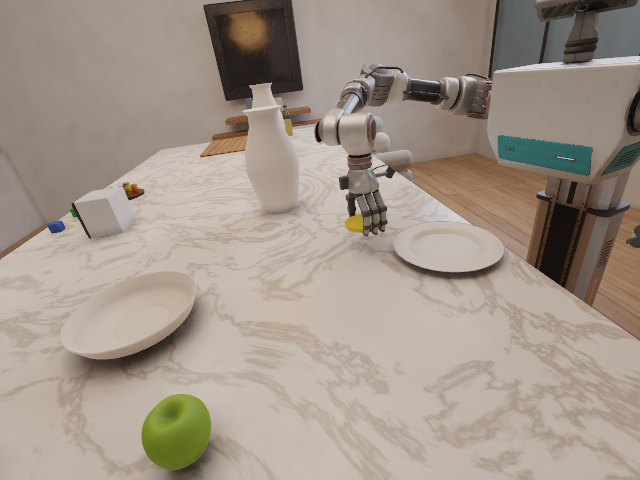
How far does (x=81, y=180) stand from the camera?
4.29 m

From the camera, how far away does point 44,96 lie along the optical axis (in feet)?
12.53

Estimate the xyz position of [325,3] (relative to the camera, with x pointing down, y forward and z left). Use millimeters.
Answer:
(-2845, 3841, -66)

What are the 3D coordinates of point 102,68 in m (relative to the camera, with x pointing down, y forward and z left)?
(-2.033, 3.786, 2.579)

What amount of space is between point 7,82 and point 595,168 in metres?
5.46

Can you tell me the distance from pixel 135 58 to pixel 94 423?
176.94 inches

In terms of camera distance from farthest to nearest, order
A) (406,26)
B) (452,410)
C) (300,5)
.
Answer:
(406,26) → (300,5) → (452,410)

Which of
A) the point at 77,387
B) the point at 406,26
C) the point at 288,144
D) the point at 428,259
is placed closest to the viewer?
the point at 77,387

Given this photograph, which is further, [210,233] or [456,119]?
[456,119]

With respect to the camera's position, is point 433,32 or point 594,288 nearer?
point 594,288

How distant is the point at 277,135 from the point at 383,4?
396.3 cm

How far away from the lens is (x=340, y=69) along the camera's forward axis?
4.18 meters

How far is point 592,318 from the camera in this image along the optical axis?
56.3 centimetres

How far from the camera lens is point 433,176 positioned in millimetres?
4242

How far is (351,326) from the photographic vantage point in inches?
24.32

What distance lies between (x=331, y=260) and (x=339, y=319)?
22.8 cm

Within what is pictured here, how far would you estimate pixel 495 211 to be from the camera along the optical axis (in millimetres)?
3113

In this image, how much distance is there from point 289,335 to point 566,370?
451 mm

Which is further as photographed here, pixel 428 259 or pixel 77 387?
pixel 428 259

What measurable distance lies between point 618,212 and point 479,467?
37.87 inches

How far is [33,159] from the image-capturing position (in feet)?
13.44

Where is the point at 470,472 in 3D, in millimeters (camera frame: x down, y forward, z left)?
(276, 380, -179)

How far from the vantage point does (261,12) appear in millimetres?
3657
